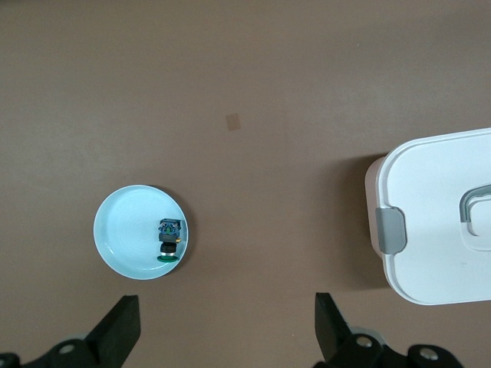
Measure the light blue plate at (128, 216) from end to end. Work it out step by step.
Physical span: about 18.4 cm
Endpoints: (140, 185), (140, 279)
Span in the image = 279 - 185 = 94 px
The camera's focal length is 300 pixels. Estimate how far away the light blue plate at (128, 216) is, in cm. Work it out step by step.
Distance = focal length * physical span / span in the image = 300 * 18.4 / 94 = 58.7 cm
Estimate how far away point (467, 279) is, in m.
0.402
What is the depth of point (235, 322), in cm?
59.0
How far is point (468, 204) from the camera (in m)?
0.393
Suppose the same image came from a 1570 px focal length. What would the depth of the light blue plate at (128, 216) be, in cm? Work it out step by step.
Distance = focal length * physical span / span in the image = 1570 * 18.4 / 94 = 307.3 cm
